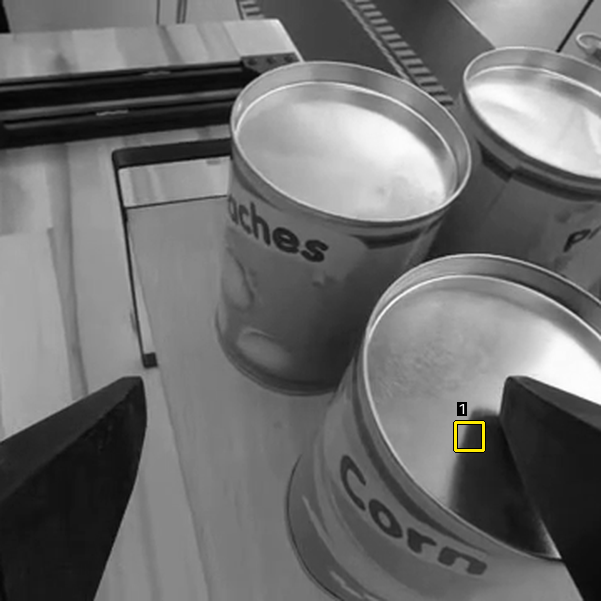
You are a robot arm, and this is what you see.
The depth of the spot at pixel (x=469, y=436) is ten centimetres.
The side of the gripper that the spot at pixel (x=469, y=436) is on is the right.
